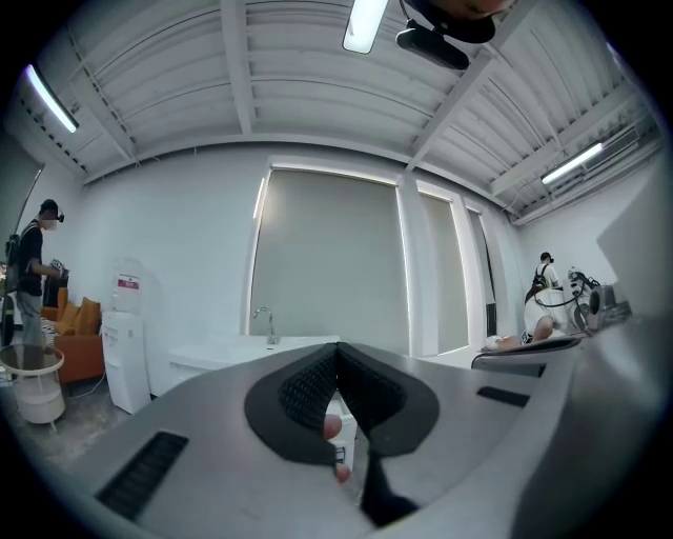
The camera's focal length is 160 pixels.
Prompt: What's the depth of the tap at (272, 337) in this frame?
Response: 1010 mm

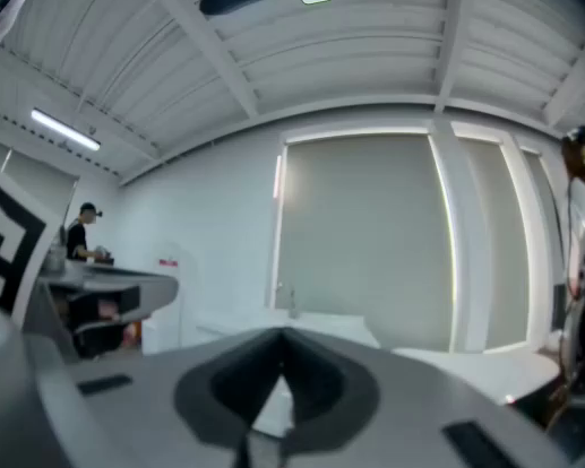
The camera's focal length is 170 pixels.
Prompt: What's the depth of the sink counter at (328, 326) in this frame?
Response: 969 mm

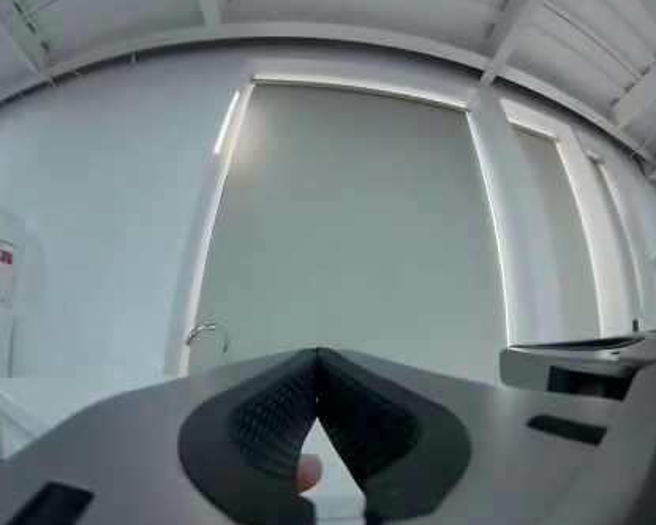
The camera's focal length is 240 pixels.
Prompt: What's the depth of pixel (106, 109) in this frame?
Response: 987 mm

